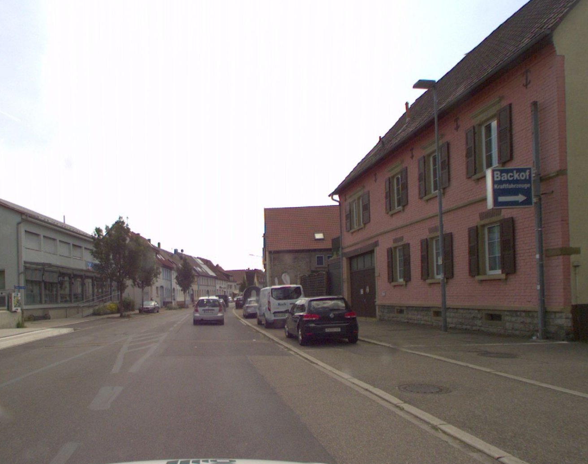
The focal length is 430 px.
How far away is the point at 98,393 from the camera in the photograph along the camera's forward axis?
6.06 m

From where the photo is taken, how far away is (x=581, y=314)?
12029 millimetres

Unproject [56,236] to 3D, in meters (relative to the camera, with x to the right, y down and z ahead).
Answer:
(-20.90, 0.15, 35.14)

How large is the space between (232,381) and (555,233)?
913 centimetres

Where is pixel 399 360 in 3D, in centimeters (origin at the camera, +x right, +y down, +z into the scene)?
(225, 285, 1015)

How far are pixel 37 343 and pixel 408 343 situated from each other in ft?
43.7

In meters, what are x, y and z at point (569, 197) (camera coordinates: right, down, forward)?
(6.34, -0.68, 12.42)

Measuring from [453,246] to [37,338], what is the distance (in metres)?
16.8

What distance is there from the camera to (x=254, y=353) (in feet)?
38.0

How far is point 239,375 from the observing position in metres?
8.12

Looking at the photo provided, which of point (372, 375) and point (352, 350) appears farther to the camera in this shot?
point (352, 350)

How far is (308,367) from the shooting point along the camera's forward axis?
9481 mm

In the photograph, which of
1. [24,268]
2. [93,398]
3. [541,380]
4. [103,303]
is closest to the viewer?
[93,398]

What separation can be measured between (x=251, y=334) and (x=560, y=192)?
11349mm

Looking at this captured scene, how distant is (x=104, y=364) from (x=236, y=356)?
131 inches

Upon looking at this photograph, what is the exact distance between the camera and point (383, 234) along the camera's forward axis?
2163 centimetres

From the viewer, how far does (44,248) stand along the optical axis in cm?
3288

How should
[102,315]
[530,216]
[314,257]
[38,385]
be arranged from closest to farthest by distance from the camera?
1. [38,385]
2. [530,216]
3. [102,315]
4. [314,257]

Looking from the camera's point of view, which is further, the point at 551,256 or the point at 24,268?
the point at 24,268

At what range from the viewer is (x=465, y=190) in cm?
1604

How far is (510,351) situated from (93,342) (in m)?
13.0

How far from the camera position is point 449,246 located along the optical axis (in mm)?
16618

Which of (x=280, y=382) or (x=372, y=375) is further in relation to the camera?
(x=372, y=375)
